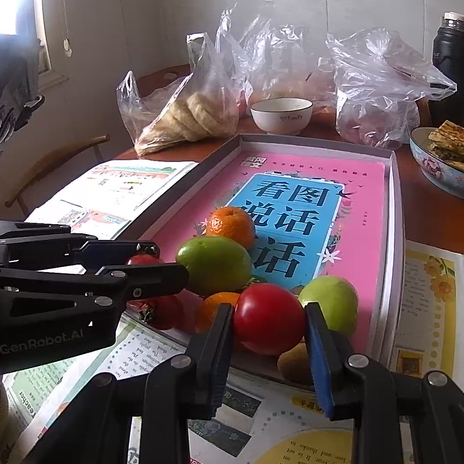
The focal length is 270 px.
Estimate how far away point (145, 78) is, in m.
0.879
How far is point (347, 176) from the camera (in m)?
0.318
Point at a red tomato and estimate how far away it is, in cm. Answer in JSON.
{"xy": [270, 317], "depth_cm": 10.3}
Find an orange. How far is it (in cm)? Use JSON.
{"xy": [231, 222], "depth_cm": 20.9}
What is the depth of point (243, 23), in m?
0.401
